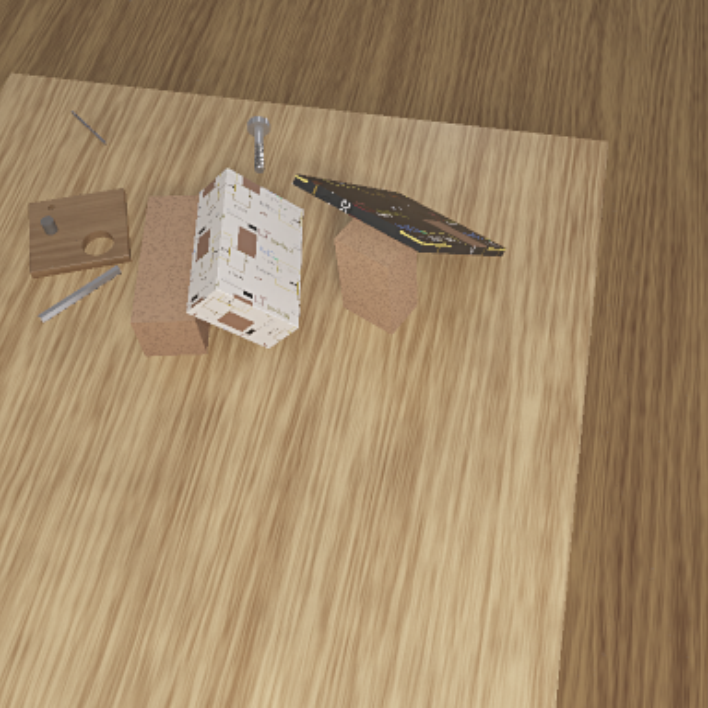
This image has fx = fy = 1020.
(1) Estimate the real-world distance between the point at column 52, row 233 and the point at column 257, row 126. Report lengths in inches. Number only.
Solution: 7.5
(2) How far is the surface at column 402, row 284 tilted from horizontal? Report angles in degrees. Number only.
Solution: 90
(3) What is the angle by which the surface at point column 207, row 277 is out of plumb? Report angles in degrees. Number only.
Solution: 45
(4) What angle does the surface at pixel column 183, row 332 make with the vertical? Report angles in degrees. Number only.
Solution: 0
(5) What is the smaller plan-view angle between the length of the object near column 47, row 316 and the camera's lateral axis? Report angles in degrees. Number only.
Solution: 40
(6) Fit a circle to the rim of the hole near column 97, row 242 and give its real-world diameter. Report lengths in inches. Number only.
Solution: 1.0
